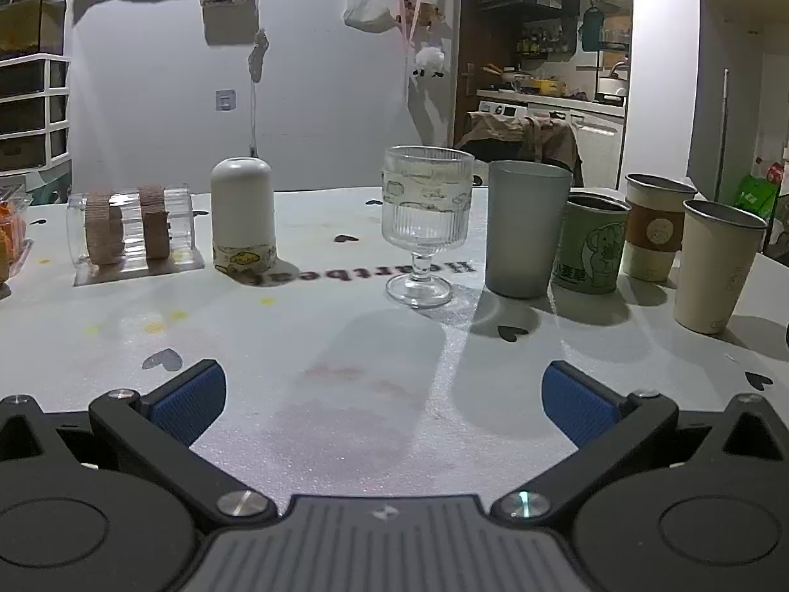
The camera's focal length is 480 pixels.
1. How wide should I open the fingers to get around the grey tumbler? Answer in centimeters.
6.4 centimetres
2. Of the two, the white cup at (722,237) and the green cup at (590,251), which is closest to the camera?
the white cup
